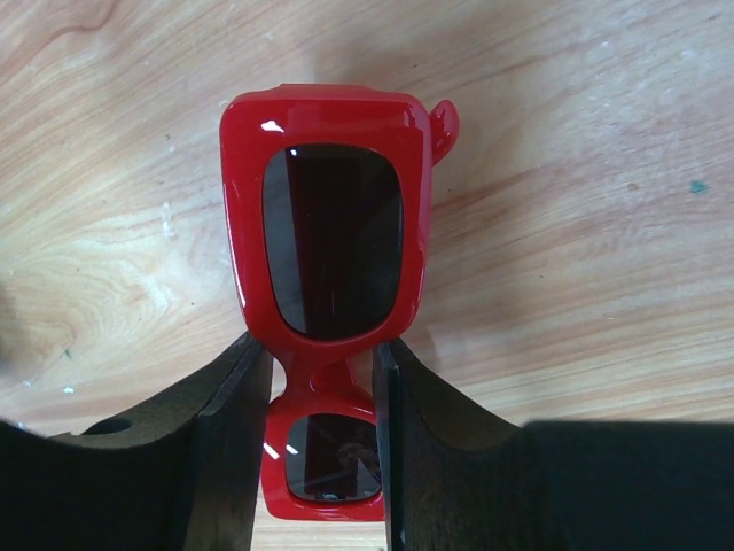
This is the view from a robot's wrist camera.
Can the camera see the sunglasses right now?
Yes.
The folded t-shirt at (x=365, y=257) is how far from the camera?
No folded t-shirt in view.
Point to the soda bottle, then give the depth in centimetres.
Can't see any soda bottle.
